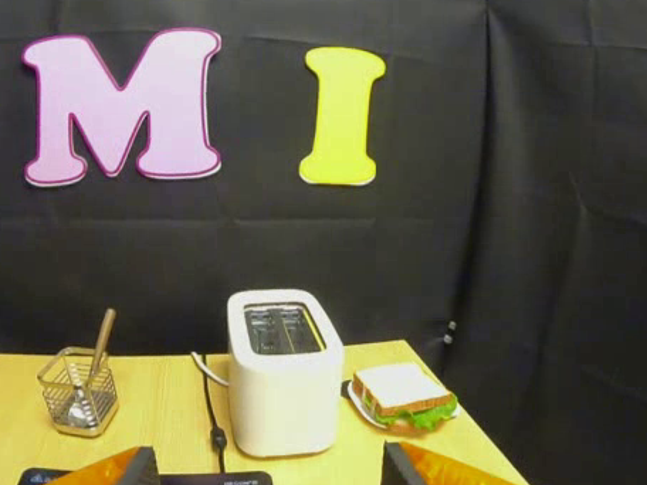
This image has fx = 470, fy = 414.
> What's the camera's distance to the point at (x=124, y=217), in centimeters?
It's 81.3 cm away.
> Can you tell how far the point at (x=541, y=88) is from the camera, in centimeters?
Looks like 87.7 cm.
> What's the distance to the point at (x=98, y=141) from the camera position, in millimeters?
Maybe 758 mm.
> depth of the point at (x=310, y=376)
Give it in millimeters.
The camera is 474 mm from the point at (x=310, y=376).
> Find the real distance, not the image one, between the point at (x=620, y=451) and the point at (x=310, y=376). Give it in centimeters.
My estimate is 74.5 cm.
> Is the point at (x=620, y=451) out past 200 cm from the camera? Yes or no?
No.
